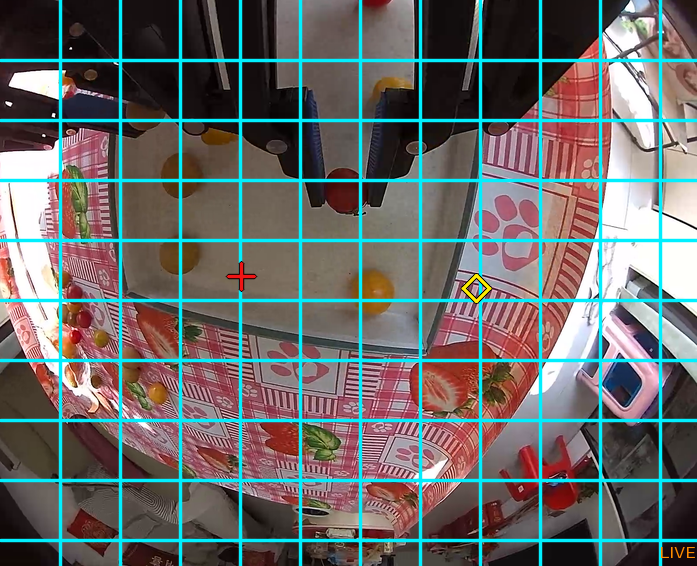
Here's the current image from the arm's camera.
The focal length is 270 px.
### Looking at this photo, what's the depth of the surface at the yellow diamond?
160 mm

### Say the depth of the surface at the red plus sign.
168 mm

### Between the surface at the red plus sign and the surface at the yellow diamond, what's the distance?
152 mm

